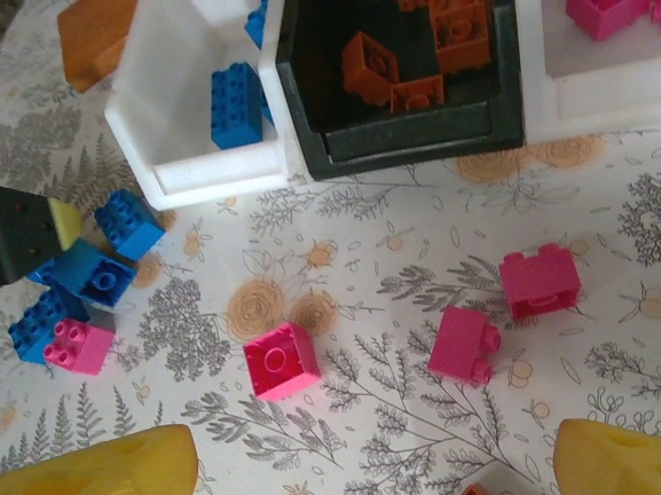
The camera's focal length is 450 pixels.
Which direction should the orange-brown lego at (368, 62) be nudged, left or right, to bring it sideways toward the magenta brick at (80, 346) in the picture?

left

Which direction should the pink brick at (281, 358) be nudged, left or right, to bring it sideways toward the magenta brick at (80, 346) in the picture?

left

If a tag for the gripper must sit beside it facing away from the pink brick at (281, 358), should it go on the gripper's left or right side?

right

